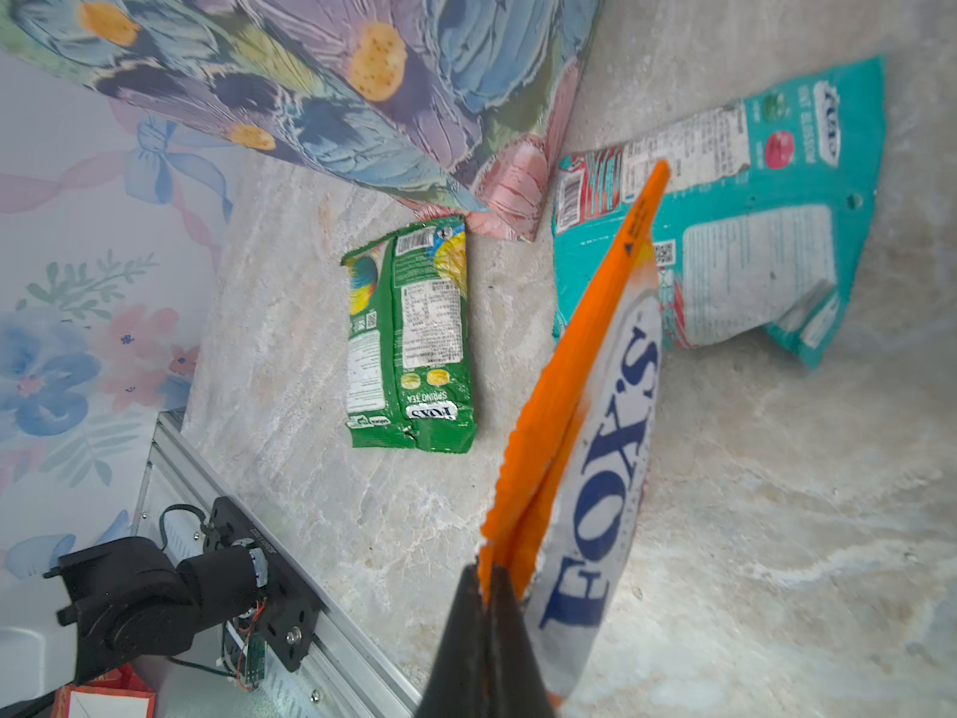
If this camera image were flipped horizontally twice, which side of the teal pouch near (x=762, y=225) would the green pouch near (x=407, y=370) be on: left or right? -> left
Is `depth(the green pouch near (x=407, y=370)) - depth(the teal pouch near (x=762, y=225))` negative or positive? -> positive
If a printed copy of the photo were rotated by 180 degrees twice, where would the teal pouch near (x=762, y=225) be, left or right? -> right
